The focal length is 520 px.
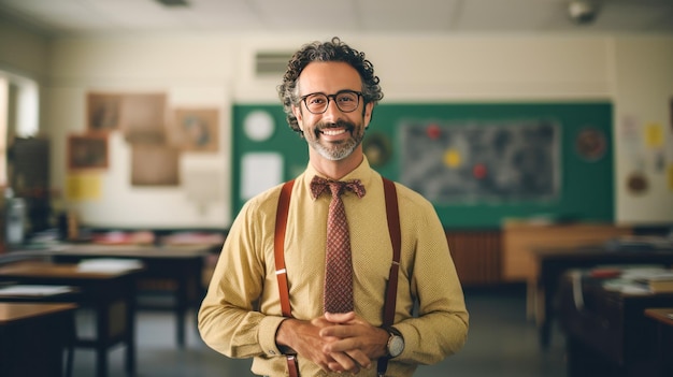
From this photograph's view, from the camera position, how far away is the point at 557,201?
19.8ft

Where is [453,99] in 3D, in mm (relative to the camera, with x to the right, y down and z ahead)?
(1358, -1039, 6039)

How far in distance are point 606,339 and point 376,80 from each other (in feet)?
6.79

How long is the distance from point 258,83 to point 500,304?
11.9 feet

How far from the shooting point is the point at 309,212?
1.31m

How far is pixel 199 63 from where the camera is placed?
6016 mm

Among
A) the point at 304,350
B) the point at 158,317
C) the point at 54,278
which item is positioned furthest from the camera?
the point at 158,317

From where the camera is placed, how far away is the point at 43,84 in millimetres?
5938

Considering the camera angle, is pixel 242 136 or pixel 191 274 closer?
pixel 191 274

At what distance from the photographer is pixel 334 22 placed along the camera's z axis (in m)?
5.54

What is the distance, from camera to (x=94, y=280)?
3.02m

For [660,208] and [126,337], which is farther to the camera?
[660,208]

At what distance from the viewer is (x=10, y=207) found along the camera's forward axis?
4164mm

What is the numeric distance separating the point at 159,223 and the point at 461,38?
13.5 ft

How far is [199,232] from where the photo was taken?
5.95 m

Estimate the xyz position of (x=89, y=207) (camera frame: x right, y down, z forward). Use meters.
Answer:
(-2.86, 0.22, 6.02)

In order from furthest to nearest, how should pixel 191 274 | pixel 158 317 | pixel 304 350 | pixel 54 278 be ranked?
pixel 158 317 > pixel 191 274 > pixel 54 278 > pixel 304 350

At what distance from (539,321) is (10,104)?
5681 millimetres

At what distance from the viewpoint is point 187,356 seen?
377cm

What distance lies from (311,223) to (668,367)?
60.4 inches

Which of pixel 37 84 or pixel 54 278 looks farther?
pixel 37 84

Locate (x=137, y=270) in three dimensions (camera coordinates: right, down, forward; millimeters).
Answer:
(-1248, 511, 3246)

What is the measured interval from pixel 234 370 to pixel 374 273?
250cm
